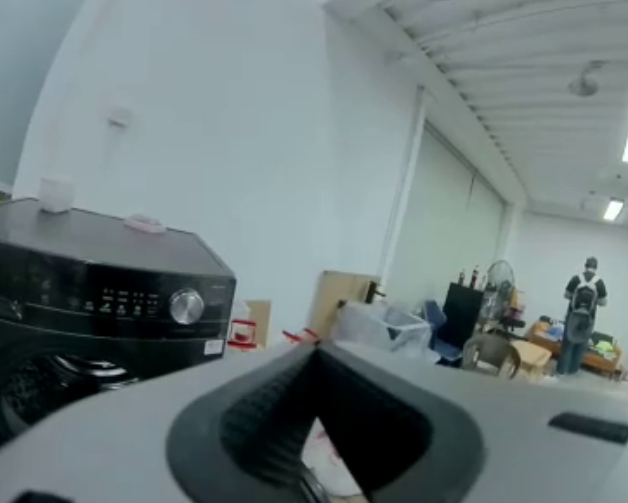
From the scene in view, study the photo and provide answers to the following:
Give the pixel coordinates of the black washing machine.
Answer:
[75,293]

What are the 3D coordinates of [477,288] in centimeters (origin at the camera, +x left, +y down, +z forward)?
(-168.7, 42.3, 247.4)

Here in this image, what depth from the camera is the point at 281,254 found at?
1.479m

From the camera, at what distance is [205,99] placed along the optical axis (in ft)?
3.351

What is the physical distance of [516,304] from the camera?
4065 millimetres

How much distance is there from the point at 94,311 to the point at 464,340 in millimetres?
2804

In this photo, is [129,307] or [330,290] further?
[330,290]

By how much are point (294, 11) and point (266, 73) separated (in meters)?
0.447

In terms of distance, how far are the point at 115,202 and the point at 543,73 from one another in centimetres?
281.5

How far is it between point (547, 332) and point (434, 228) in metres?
3.355

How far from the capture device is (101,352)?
0.379m

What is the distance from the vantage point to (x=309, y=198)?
1.489 metres

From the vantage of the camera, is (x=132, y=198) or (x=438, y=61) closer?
(x=132, y=198)

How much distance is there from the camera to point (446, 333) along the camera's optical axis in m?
2.500

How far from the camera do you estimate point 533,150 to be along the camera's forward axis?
8.053 ft

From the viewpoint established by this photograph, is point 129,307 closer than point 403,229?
Yes

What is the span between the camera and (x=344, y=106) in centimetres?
146.3

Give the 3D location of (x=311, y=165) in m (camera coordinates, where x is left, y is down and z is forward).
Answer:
(0.015, -0.490, 1.440)
